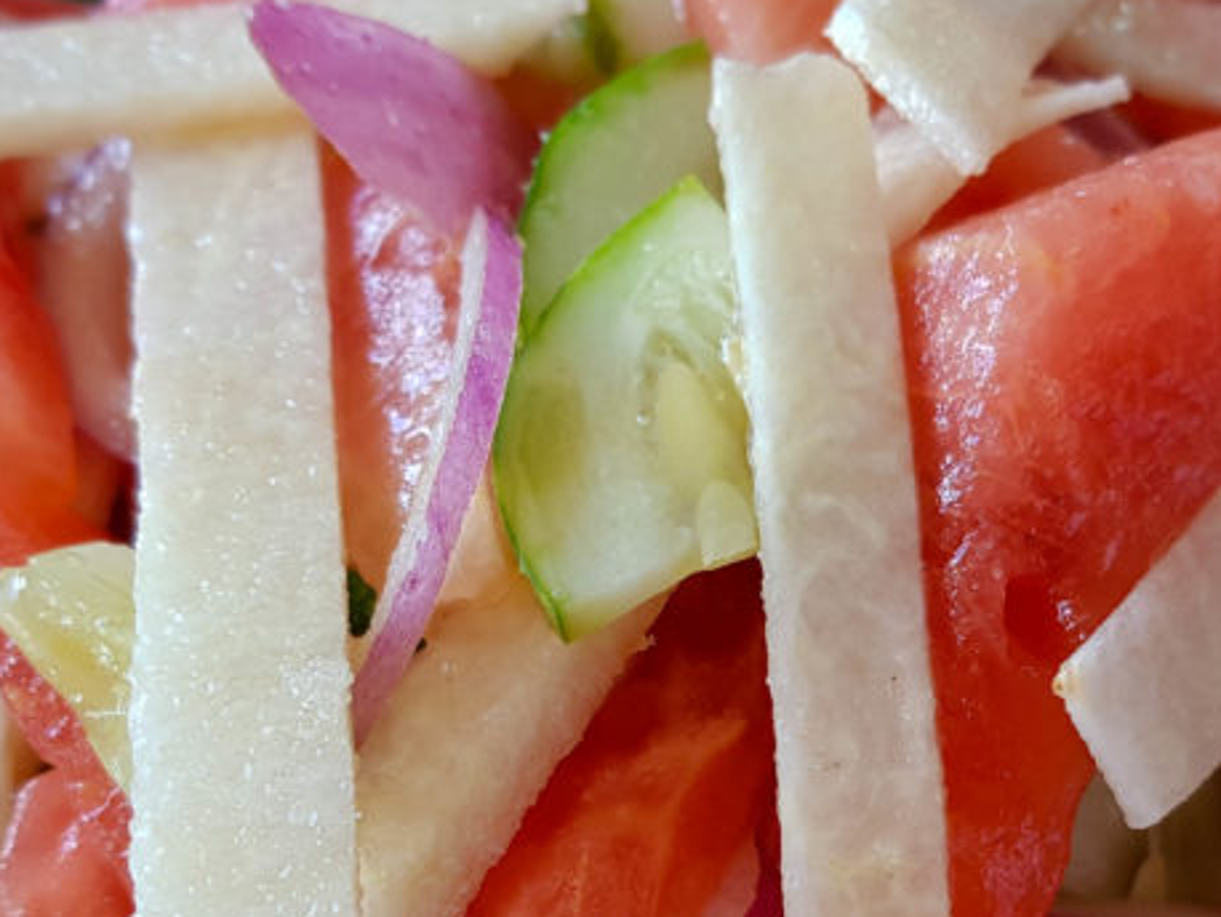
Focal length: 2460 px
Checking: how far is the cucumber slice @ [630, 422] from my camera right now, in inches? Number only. 6.7
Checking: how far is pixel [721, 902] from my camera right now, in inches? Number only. 6.8
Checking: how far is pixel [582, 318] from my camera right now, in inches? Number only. 6.8
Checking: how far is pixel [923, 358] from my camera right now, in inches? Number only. 6.7
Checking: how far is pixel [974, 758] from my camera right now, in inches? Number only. 6.5
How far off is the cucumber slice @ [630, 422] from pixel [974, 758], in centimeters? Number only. 3.3
